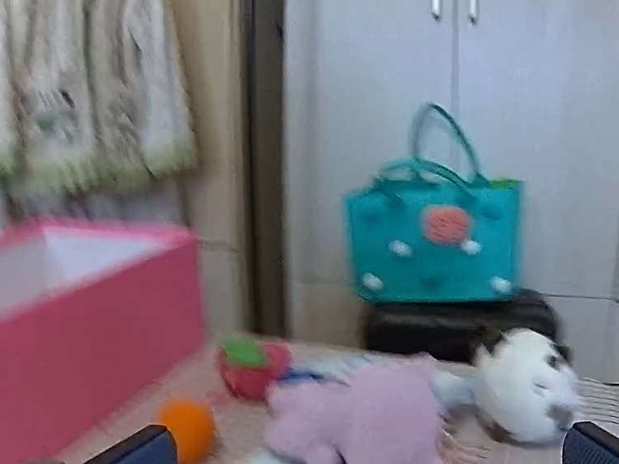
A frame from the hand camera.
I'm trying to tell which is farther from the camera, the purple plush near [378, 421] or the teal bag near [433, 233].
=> teal bag
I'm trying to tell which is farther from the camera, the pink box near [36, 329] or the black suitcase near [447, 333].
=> black suitcase
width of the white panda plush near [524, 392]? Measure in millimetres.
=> 67
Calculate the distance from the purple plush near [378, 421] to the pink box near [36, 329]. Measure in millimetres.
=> 211
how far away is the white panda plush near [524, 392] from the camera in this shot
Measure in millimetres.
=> 365
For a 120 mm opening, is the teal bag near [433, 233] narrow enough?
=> No
